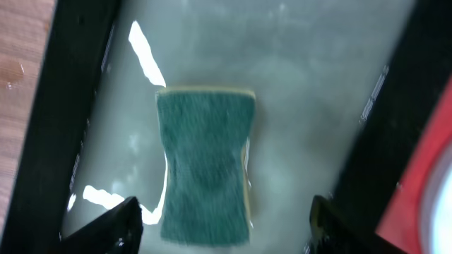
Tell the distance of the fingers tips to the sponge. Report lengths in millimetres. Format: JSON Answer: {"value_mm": 50}
